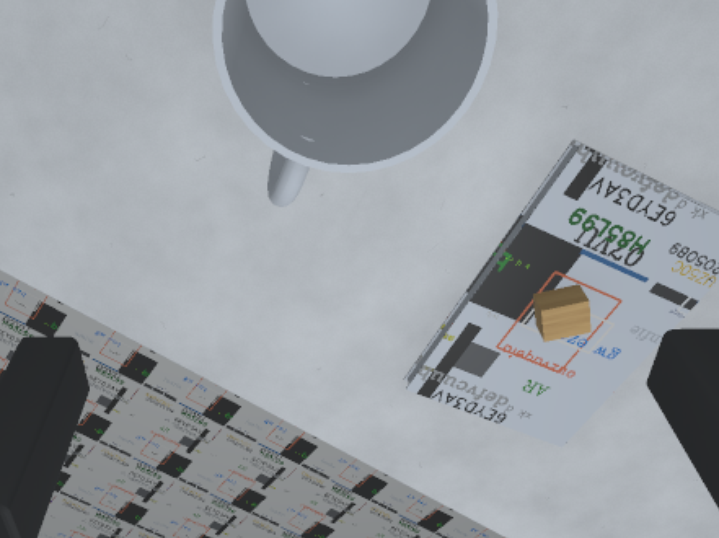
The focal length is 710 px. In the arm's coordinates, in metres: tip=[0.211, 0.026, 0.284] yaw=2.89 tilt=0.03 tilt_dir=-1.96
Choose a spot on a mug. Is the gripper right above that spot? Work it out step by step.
Mug: at (352, 39)
Where the gripper would land: (323, 27)
Offset right in the picture ≈ 0.013 m
Offset up in the picture ≈ -0.006 m
Picture right, in the arm's axes = (cos(yaw), sin(yaw)) = (cos(2.89), sin(2.89)) = (-0.969, 0.249)
Picture up, in the arm's axes = (-sin(yaw), cos(yaw)) = (-0.249, -0.969)
Move = offset right · picture right + offset up · picture up = 0.013 · (-0.969, 0.249) + (-0.006) · (-0.249, -0.969) = (-0.011, 0.009) m
Goal = tip + move = (0.211, 0.026) + (-0.011, 0.009) = (0.200, 0.035) m
Distance to move = √((-0.011)² + 0.009²) = 0.014 m
Lined up (within 0.02 m)? 0.014 < 0.02, so yes
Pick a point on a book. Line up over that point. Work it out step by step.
Book: at (618, 266)
Where the gripper would land: (323, 27)
Offset right in the picture ≈ 0.162 m
Offset up in the picture ≈ -0.129 m
Picture right, in the arm's axes = (cos(yaw), sin(yaw)) = (cos(2.89), sin(2.89)) = (-0.969, 0.249)
Picture up, in the arm's axes = (-sin(yaw), cos(yaw)) = (-0.249, -0.969)
Move = offset right · picture right + offset up · picture up = 0.162 · (-0.969, 0.249) + (-0.129) · (-0.249, -0.969) = (-0.125, 0.165) m
Goal = tip + move = (0.211, 0.026) + (-0.125, 0.165) = (0.086, 0.191) m
Distance to move = √((-0.125)² + 0.165²) = 0.207 m
Lined up before moving (within 0.02 m)? 0.207 ≥ 0.02, so no
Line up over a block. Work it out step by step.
Block: at (561, 313)
Where the gripper would land: (323, 27)
Offset right in the picture ≈ 0.129 m
Offset up in the picture ≈ -0.148 m
Picture right, in the arm's axes = (cos(yaw), sin(yaw)) = (cos(2.89), sin(2.89)) = (-0.969, 0.249)
Picture up, in the arm's axes = (-sin(yaw), cos(yaw)) = (-0.249, -0.969)
Move = offset right · picture right + offset up · picture up = 0.129 · (-0.969, 0.249) + (-0.148) · (-0.249, -0.969) = (-0.088, 0.176) m
Goal = tip + move = (0.211, 0.026) + (-0.088, 0.176) = (0.123, 0.202) m
Distance to move = √((-0.088)² + 0.176²) = 0.197 m
Lined up before moving (within 0.02 m)? 0.197 ≥ 0.02, so no
